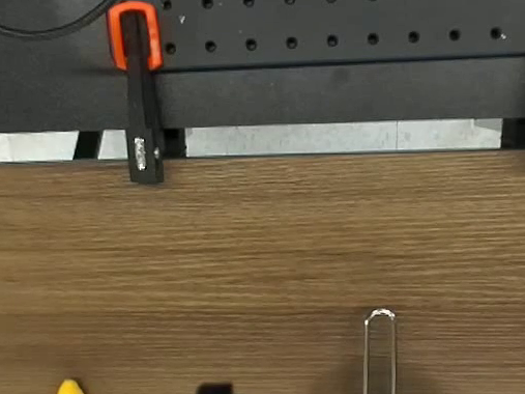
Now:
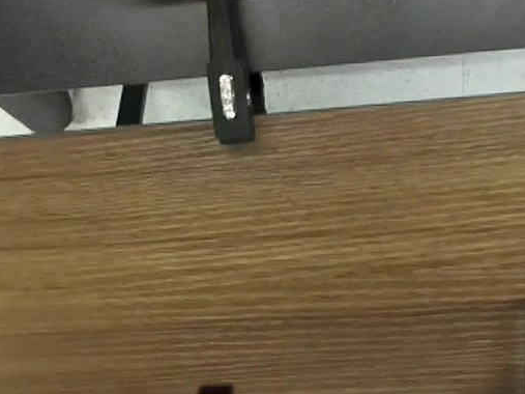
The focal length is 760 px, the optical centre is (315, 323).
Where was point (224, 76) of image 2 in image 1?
[136, 138]
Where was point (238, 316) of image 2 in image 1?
[152, 309]
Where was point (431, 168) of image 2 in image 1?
[299, 206]
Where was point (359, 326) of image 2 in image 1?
[244, 320]
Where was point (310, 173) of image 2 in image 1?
[208, 205]
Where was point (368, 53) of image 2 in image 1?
[251, 119]
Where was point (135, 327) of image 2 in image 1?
[72, 313]
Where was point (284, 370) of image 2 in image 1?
[186, 351]
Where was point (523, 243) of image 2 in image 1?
[367, 265]
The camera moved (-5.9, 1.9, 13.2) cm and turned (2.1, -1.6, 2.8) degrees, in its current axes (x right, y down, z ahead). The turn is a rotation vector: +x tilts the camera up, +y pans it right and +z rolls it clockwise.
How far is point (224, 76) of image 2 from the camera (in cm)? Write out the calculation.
In image 1: (136, 138)
Lens distortion: small
With the camera's turn undone = (136, 138) rotated by (-2.1, 1.6, -2.8) degrees = (152, 177)
Shift in y = 177 − 76 = 101 px
Pixels from centre = 177 − 323 = -146 px
Depth = (focal length × move down − pixels from centre × move ahead) / shift = (760 × 1.9 − (-146) × 13.2) / 101 = (1444 − (-1927.2)) / 101 = 3371.2 / 101 = 33.4 cm
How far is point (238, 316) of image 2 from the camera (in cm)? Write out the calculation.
In image 1: (152, 309)
Lens distortion: small
With the camera's turn undone = (152, 309) rotated by (-2.1, 1.6, -2.8) degrees = (174, 344)
Shift in x = 174 − 238 = -64 px
Pixels from centre = 174 − 315 = -141 px
Depth = (focal length × move right − pixels from centre × move ahead) / shift = (760 × (-5.9) − (-141) × 13.2) / (-64) = (-4484 − (-1861.2)) / (-64) = -2622.8 / (-64) = 41.0 cm
